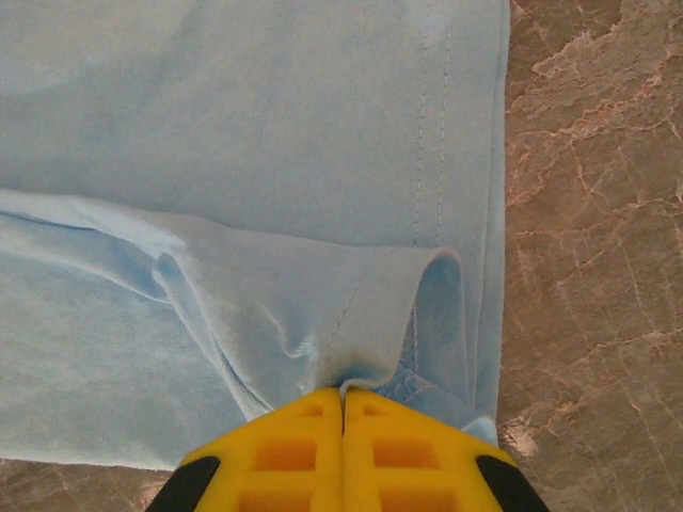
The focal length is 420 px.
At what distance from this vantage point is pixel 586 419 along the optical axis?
0.421 feet

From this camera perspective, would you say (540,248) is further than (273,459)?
Yes

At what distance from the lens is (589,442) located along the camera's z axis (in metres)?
0.129

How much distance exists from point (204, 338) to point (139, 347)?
0.081ft

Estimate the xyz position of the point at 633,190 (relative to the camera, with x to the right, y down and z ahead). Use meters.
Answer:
(0.088, -0.019, 0.127)

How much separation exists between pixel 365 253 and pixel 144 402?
8.6 centimetres

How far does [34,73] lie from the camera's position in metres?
0.135

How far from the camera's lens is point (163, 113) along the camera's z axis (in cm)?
13.4

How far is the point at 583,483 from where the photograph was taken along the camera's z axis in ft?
0.423

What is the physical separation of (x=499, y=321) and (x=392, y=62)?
0.088 m

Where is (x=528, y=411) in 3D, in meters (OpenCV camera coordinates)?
(0.057, 0.050, 0.130)

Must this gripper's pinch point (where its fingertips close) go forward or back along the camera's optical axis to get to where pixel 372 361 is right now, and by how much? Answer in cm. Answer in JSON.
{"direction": "forward", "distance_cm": 2.0}

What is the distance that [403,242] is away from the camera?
0.424ft

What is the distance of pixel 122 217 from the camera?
124 mm

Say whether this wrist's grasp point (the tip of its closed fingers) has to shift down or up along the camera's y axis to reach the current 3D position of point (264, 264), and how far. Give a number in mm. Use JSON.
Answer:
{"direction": "up", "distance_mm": 32}

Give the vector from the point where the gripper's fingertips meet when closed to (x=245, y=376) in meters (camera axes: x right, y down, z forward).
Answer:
(-0.029, 0.001, 0.028)

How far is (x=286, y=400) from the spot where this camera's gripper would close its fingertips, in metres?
0.032

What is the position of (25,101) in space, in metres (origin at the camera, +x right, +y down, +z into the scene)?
(-0.106, -0.050, 0.136)

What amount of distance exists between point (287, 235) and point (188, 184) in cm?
3.7

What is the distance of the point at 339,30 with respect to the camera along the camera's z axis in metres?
0.130

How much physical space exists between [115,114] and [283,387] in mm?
103

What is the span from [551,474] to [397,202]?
0.098m

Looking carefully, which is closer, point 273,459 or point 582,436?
point 273,459

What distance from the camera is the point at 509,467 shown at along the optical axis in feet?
0.197
